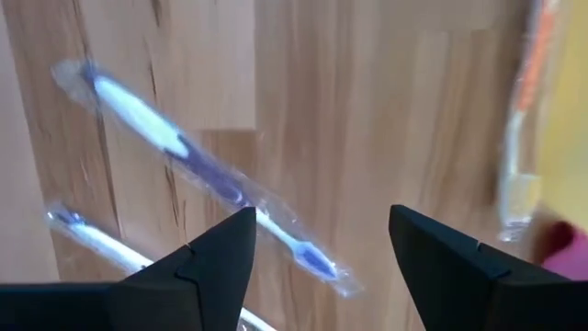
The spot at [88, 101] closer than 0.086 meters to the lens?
no
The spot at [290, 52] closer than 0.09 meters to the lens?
no
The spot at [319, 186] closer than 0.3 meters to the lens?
yes
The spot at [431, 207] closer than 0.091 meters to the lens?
no
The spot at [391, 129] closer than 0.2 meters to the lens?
yes
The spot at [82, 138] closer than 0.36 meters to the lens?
yes
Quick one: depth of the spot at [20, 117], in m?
0.160 meters
